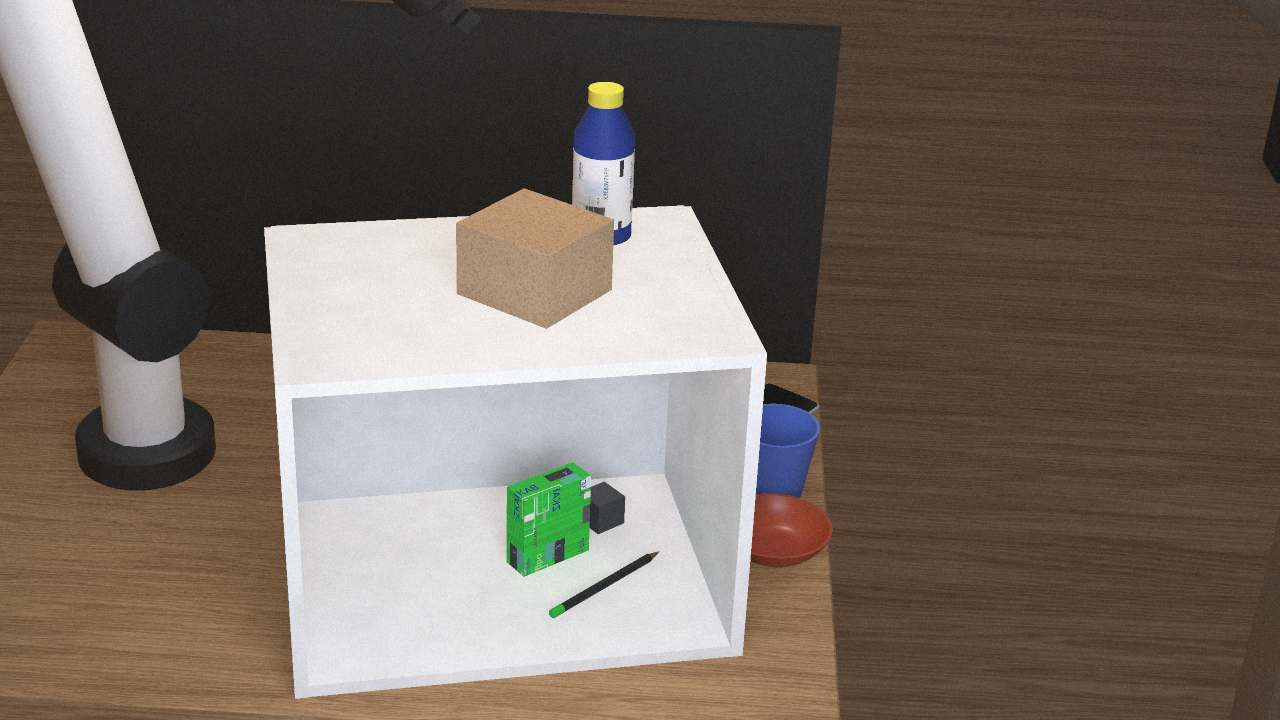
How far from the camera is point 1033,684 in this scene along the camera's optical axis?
308.7 centimetres

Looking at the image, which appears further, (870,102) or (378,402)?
(870,102)

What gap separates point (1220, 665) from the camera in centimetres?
314.9

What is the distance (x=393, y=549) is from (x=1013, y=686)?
1583 millimetres

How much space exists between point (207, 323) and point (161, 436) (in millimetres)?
562

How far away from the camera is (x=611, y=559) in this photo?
177.8cm

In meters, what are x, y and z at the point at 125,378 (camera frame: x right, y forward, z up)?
(-0.492, 1.834, -0.018)

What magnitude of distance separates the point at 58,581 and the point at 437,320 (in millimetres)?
465

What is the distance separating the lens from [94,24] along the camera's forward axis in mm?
2230

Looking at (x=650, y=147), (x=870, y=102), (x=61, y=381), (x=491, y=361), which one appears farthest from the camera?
(x=870, y=102)

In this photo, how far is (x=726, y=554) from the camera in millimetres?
1664

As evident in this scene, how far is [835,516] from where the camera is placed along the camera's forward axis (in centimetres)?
348.6

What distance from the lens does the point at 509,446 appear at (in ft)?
6.091

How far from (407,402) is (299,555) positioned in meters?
0.301

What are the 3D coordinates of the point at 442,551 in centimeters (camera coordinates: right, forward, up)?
(-18.3, 177.8, -17.7)

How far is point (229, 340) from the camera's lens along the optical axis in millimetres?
2133

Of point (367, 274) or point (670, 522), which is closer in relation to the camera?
point (367, 274)
